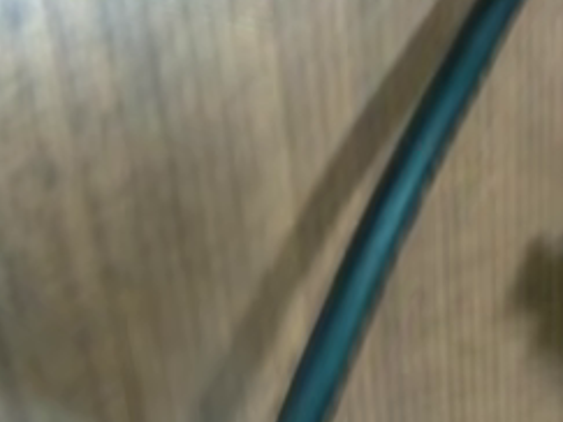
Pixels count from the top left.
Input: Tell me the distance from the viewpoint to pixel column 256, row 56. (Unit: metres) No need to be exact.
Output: It's about 0.10 metres away.
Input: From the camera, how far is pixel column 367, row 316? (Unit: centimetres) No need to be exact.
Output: Pixel column 367, row 316 sits about 11 centimetres away.
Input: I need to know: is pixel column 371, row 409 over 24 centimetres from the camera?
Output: No.
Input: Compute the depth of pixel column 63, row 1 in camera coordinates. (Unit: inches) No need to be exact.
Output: About 4 inches.
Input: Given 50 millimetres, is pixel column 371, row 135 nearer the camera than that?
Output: No.
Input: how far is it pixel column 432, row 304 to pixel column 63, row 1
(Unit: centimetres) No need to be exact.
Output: About 7 centimetres.
